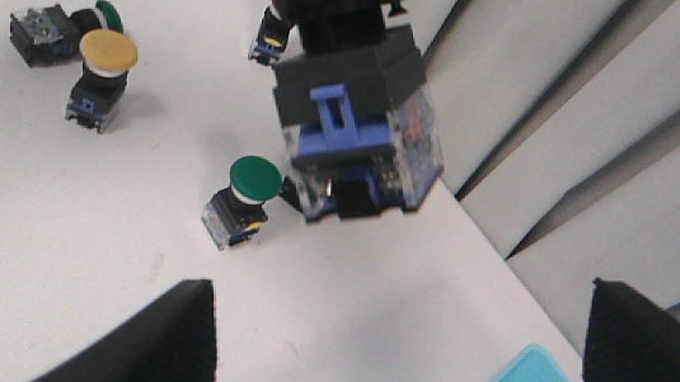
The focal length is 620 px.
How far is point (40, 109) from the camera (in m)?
0.483
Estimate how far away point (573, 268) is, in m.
0.594
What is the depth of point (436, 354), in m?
0.544
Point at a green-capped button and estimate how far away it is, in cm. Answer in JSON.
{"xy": [256, 177], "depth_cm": 45.6}
